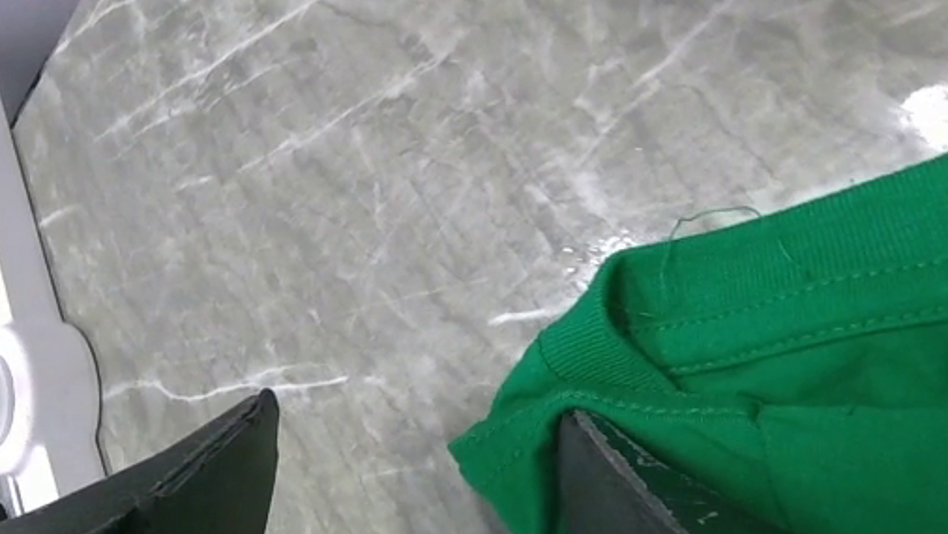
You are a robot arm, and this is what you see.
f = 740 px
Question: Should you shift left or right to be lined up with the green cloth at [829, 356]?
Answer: Right

